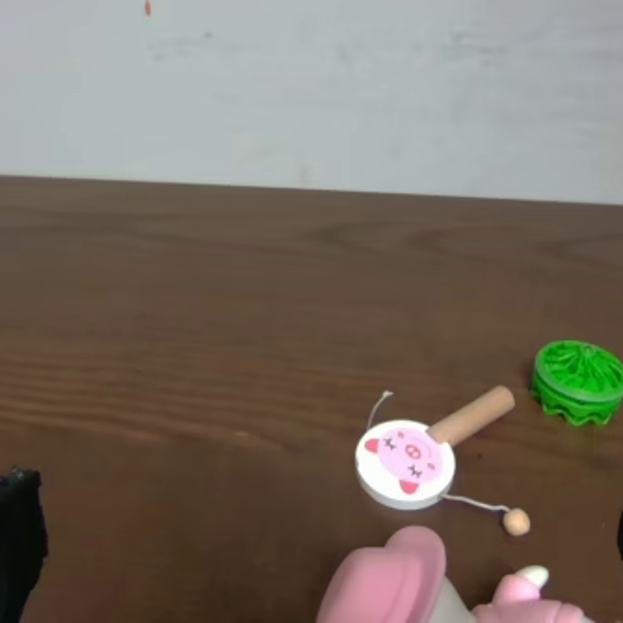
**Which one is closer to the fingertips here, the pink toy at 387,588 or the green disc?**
the pink toy

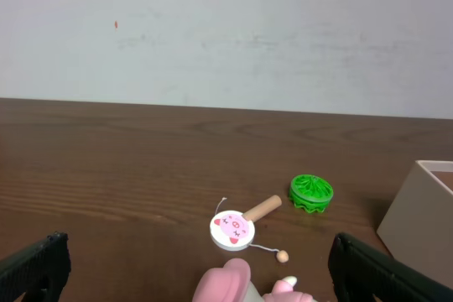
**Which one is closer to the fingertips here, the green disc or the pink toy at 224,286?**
the pink toy

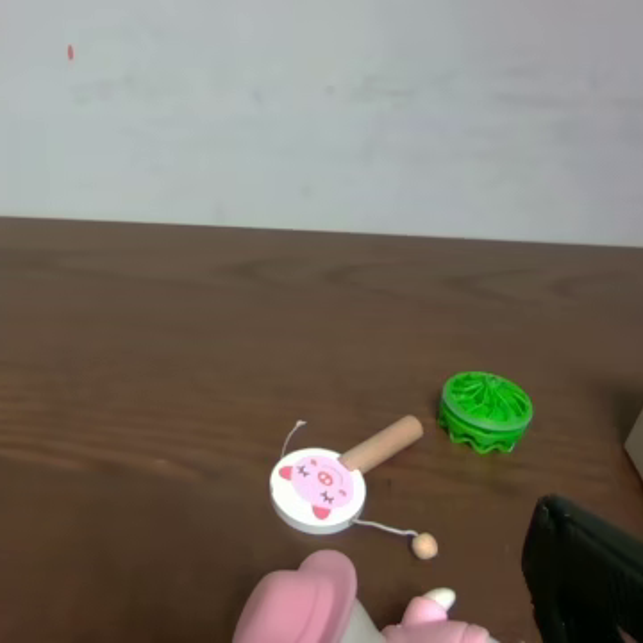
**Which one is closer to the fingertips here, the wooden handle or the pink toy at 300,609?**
the pink toy

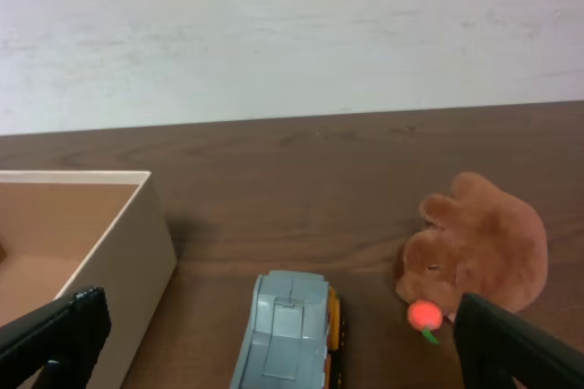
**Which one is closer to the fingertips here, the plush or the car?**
the car

